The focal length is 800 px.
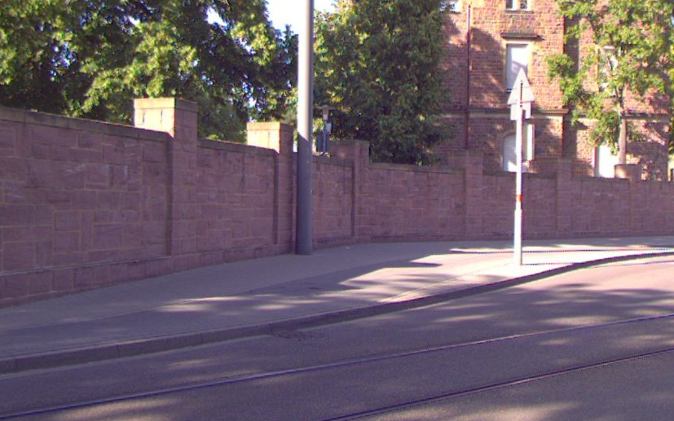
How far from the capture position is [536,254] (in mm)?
18492

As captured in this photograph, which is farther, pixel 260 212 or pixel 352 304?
pixel 260 212

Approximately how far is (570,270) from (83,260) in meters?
9.77

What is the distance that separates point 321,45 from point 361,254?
12.7m

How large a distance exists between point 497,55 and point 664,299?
1299 inches

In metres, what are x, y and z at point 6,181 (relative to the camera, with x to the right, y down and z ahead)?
(-3.99, -0.33, 9.53)

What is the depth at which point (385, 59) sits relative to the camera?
25.8 m

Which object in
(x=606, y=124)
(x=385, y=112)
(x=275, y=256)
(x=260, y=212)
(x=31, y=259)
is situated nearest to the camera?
(x=31, y=259)

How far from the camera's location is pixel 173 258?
12887 mm

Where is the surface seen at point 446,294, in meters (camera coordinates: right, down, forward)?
(1.65, 1.23, 12.30)

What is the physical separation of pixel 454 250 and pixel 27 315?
1167 centimetres

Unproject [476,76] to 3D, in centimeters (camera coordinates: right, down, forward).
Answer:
(750, -697, 4354)

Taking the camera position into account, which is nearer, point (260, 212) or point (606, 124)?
point (260, 212)

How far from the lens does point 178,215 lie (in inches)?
516

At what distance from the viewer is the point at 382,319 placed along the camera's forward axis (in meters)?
9.70

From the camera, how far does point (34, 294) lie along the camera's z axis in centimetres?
989

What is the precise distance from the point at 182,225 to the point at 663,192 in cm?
2546

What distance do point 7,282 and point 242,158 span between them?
657cm

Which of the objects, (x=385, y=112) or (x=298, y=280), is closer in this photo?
(x=298, y=280)

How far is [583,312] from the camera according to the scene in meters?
10.8

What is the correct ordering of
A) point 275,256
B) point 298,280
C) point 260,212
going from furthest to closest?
1. point 260,212
2. point 275,256
3. point 298,280

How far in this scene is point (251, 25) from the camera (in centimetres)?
3210

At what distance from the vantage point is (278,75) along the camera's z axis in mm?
34585
